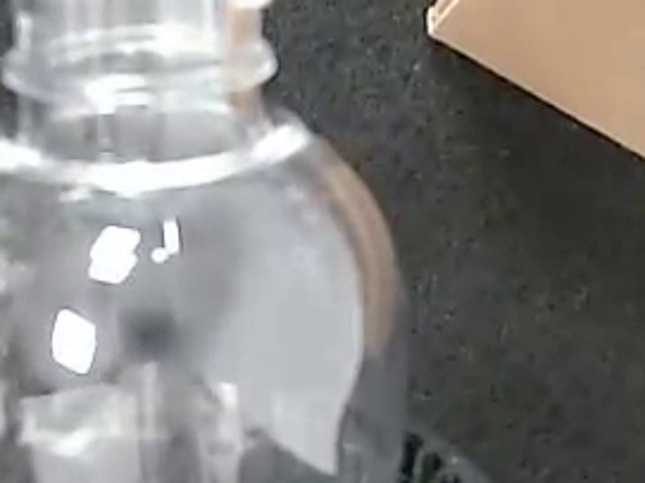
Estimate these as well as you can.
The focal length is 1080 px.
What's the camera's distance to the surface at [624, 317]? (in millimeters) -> Around 179 mm.
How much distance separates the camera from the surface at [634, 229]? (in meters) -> Somewhere near 0.182 m.
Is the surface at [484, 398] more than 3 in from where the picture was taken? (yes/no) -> yes
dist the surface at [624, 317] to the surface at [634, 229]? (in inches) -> I'd say 0.6 in.
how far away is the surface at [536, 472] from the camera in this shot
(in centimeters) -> About 17.4 cm from the camera.
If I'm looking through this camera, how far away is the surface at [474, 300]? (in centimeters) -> 17.5 cm from the camera.
